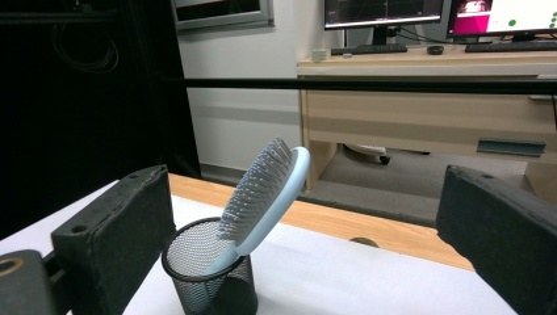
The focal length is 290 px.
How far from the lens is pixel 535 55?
1030mm

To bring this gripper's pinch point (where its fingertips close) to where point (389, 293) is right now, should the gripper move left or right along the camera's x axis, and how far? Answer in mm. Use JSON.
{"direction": "right", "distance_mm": 122}

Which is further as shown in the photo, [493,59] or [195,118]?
[195,118]

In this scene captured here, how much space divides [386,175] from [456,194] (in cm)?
181.4

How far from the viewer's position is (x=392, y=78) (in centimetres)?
119.9

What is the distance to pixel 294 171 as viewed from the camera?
22.5 cm

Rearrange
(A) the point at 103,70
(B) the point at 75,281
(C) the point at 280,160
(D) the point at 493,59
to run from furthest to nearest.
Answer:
(A) the point at 103,70 > (D) the point at 493,59 > (C) the point at 280,160 > (B) the point at 75,281

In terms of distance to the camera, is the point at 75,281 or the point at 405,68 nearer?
the point at 75,281

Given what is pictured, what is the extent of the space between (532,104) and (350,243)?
1118 millimetres

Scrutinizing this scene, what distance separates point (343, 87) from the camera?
1039 millimetres

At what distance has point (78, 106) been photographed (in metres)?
1.316

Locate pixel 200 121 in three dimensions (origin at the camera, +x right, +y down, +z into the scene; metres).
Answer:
(-0.491, -0.227, 1.815)

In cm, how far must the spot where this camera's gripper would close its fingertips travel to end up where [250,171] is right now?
14.2

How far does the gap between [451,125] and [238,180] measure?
1224mm

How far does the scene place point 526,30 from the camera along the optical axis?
122.4 centimetres

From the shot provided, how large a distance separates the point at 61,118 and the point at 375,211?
61.06 inches

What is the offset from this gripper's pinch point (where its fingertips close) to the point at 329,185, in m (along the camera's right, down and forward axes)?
(0.303, 0.167, 1.625)

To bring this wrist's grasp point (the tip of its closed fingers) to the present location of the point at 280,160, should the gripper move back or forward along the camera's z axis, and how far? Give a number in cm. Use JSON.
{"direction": "forward", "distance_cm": 12.0}

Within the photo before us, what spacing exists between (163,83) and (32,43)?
0.518 meters

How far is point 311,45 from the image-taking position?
1.533 metres

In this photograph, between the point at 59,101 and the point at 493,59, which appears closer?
the point at 493,59

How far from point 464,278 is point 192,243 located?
324mm

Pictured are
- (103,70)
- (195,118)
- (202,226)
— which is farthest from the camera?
(195,118)

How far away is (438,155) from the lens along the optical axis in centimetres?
196.1

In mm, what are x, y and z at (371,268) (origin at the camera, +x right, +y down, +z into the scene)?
(121, 144, 368)

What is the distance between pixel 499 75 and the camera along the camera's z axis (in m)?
1.053

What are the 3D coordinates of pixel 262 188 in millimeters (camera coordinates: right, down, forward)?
(-13, 25, 230)
